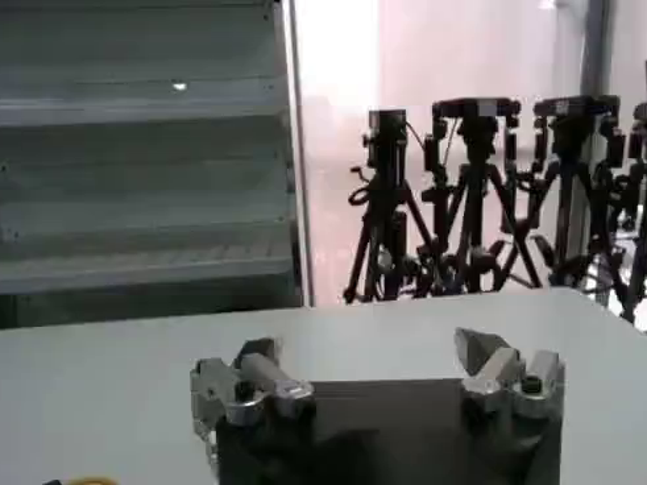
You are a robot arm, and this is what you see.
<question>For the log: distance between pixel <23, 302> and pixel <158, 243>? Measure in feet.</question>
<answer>1.7 feet</answer>
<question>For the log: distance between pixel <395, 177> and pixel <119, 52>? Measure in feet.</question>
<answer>2.9 feet</answer>
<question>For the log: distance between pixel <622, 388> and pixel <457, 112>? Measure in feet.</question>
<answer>2.9 feet</answer>
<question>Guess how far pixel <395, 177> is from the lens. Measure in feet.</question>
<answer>3.4 feet</answer>
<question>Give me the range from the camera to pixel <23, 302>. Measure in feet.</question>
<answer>4.6 feet</answer>
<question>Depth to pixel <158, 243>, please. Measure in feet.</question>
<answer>4.1 feet</answer>
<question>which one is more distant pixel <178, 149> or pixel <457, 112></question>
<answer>Pixel <178, 149></answer>
